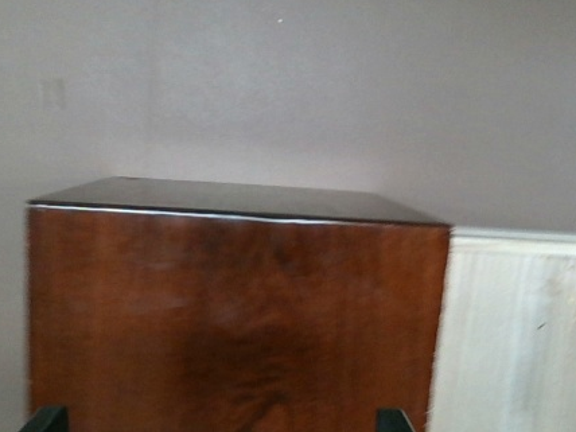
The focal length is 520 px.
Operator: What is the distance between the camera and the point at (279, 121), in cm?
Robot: 50.9 centimetres or so.
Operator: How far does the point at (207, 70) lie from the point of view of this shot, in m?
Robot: 0.496 metres.
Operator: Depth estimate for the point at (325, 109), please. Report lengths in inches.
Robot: 20.2 inches.
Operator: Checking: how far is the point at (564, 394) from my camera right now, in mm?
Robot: I'd estimate 455 millimetres.
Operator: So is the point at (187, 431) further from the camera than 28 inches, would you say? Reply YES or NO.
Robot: NO
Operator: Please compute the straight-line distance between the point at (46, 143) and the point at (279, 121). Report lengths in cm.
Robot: Approximately 22.6 centimetres.
